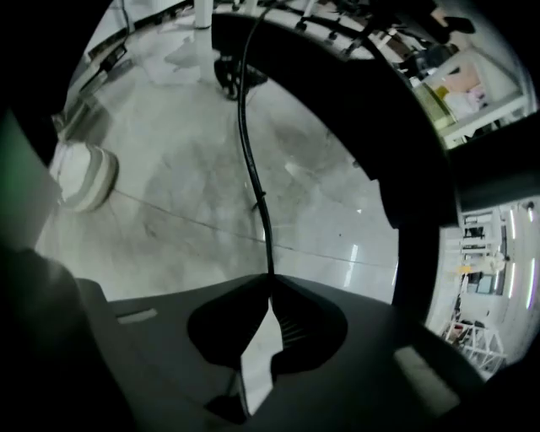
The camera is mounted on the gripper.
How far back from the lens is the point at x=251, y=283, in millimeters?
Answer:
87 mm.
If I'm looking through this camera, how far away is the point at x=249, y=283, in millimeters?
Answer:
86 mm.
Guess how far the point at x=156, y=242 is from the lens. (Unit: millimeters)
Answer:
123 mm.
Based on this photo, what's the distance between the point at x=156, y=242 and the point at x=251, y=283, in millimeters?
Answer:
135 mm.
